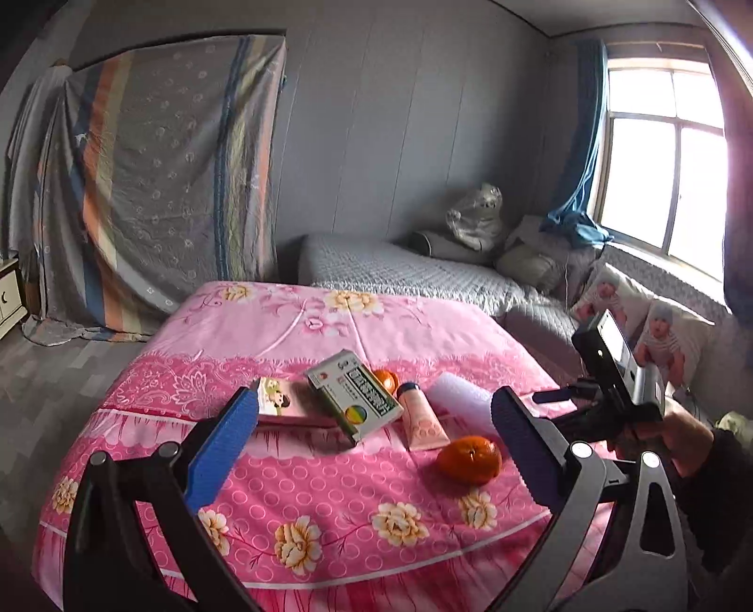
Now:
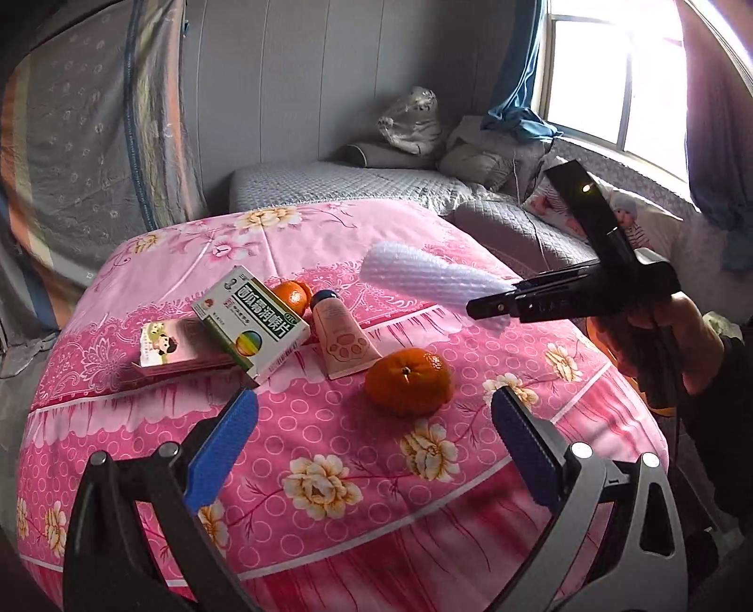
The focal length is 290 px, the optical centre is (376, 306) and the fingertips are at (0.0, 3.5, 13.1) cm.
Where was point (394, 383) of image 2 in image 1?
[461, 459]
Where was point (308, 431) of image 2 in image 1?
[394, 485]
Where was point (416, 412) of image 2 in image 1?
[474, 481]
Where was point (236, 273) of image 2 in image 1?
[348, 357]
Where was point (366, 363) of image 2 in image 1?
[437, 443]
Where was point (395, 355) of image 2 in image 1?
[465, 440]
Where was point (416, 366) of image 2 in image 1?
[479, 450]
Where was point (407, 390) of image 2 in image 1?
[470, 465]
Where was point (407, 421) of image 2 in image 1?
[465, 487]
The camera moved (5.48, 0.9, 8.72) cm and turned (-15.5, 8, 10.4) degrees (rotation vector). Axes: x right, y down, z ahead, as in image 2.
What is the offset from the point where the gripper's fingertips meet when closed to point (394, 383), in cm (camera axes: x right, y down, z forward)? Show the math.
Same point in image 1: (461, 459)
Lens distortion: too large to triangulate
Estimated depth ~ 20.5 cm
Right of the camera ~ 1.3 cm
Down from the camera ~ 5.6 cm
From the fingertips = (right, down, depth) - fingertips = (1.3, 5.6, 20.5) - (0.0, 3.5, 13.1) = (1.3, 2.1, 7.4) cm
Between the fingers? no
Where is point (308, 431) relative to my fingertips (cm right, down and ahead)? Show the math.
Same point in image 1: (394, 485)
Lens distortion: too large to triangulate
Estimated depth ~ 19.5 cm
Right of the camera ~ -5.0 cm
Down from the camera ~ 9.2 cm
From the fingertips = (right, down, depth) - fingertips = (-5.0, 9.2, 19.5) - (0.0, 3.5, 13.1) = (-5.0, 5.7, 6.4) cm
Between the fingers? no
